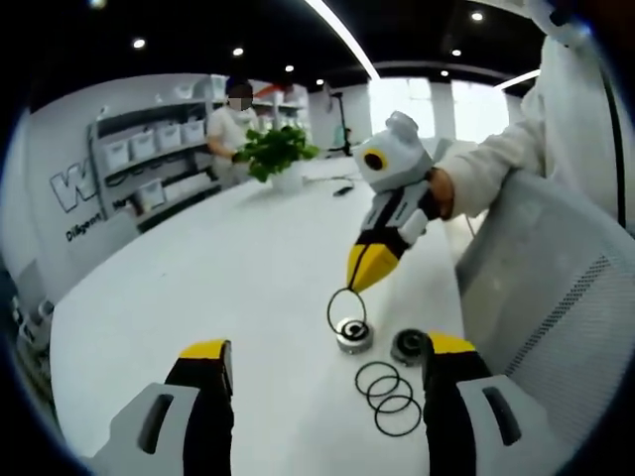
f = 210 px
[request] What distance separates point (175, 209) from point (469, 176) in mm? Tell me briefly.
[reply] Roughly 2726 millimetres.
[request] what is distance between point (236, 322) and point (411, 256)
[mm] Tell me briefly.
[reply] My estimate is 305 millimetres.
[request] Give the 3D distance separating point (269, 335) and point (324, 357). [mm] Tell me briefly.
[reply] Straight line: 78 millimetres.
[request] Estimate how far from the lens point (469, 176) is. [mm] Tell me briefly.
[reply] 217 millimetres.
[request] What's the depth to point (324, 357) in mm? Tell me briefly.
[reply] Roughly 207 millimetres from the viewpoint.
